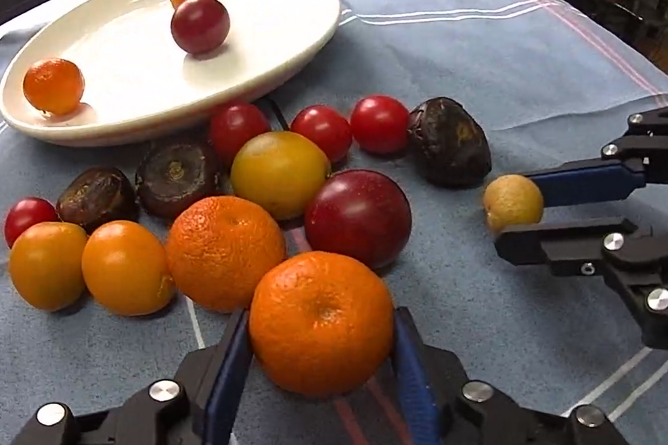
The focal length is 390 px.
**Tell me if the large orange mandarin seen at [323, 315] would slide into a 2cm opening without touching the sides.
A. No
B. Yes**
A

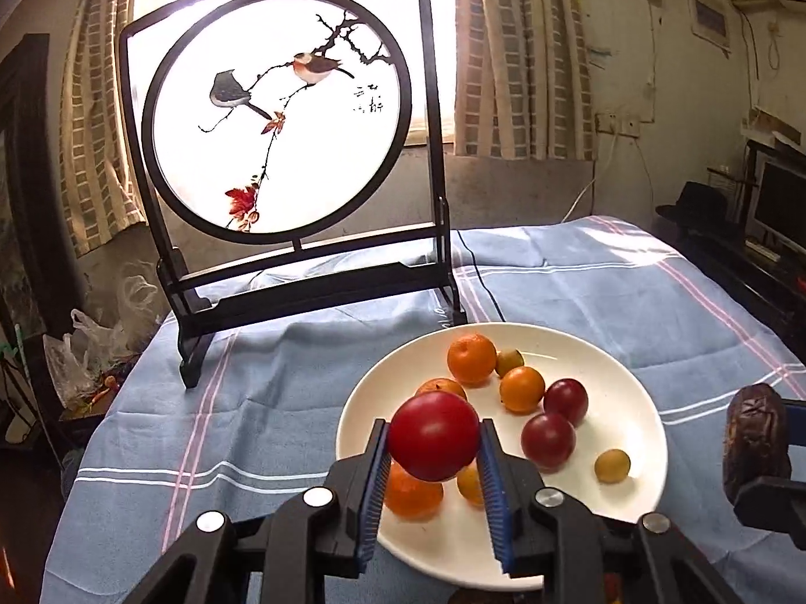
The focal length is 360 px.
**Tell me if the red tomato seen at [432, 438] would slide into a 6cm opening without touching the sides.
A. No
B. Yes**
B

